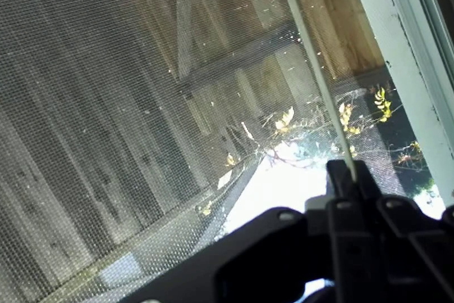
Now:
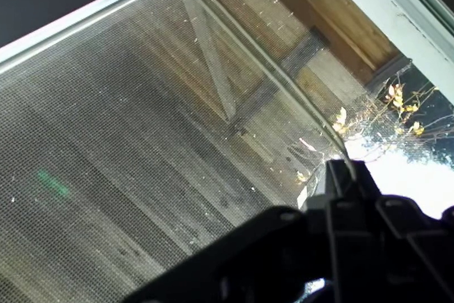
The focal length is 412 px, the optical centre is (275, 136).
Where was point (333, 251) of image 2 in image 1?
on the gripper
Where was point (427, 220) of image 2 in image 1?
on the gripper
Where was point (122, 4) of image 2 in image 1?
out of view
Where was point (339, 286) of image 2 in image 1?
on the gripper
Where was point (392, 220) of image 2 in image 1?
on the gripper
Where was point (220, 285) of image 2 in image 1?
on the gripper
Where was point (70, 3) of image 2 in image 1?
out of view
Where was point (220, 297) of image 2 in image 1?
on the gripper
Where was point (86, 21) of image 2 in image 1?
out of view
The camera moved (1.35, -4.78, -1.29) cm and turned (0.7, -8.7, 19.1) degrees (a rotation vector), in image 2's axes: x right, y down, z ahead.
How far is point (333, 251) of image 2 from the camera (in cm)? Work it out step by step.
In image 1: it moves with the camera, so can't triangulate
Depth by eye ≈ 9.7 cm
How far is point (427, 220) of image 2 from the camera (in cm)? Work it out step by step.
In image 1: it moves with the camera, so can't triangulate
Depth by eye ≈ 12.2 cm
